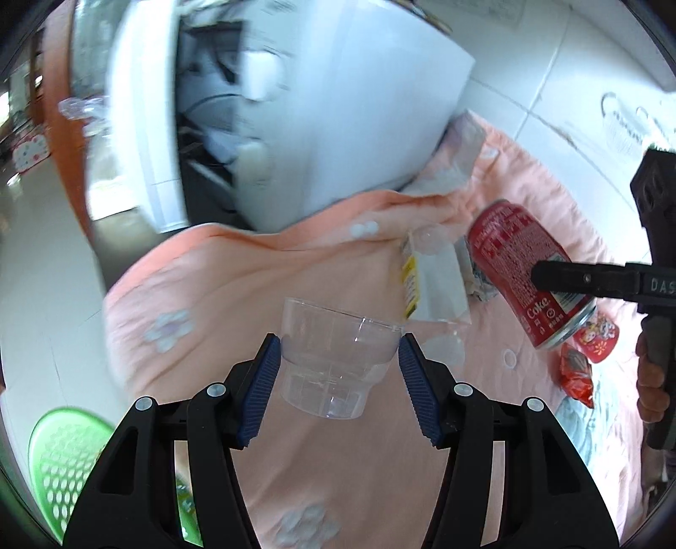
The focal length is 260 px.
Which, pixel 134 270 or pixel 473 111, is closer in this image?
pixel 134 270

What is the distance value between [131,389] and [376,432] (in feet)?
0.706

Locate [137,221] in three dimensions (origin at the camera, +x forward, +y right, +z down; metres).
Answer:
(0.260, -0.267, -0.066)

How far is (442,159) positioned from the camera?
390 mm

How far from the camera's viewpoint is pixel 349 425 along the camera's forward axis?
0.597 feet

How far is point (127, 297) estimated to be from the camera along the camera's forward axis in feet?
0.637

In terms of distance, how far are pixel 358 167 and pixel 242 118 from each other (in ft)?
0.422

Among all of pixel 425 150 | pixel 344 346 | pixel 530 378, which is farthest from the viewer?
pixel 425 150

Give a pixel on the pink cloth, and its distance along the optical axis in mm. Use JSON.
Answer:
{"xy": [237, 287], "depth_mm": 232}

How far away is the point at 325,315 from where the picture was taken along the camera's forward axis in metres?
0.110

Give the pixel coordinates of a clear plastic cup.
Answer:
(334, 380)

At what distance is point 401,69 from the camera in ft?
0.595

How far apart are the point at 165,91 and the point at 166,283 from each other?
180mm

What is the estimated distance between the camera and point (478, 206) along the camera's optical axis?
0.400 metres

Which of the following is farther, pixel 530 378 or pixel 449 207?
pixel 449 207

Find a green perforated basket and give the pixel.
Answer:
(68,456)

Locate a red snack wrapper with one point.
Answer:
(577, 376)

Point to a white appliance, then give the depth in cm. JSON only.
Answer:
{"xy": [338, 106], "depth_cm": 17.4}

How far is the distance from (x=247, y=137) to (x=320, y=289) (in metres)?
0.160

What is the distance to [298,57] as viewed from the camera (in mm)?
122

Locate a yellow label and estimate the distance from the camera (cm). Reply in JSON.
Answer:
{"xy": [410, 286], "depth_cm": 26.7}

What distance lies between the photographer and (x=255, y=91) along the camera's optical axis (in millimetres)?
153

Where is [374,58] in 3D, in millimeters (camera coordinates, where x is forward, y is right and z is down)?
(153, 26, -169)
